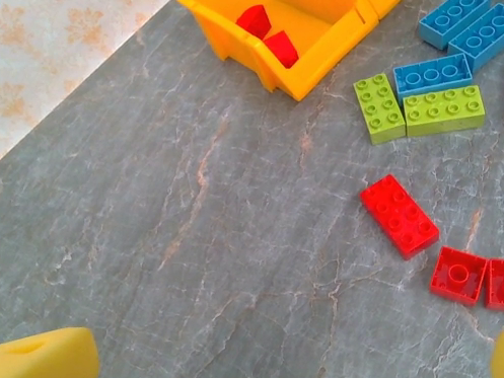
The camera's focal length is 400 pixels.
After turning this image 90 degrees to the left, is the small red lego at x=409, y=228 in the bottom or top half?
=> top
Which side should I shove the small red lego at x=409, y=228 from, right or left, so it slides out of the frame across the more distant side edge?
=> right
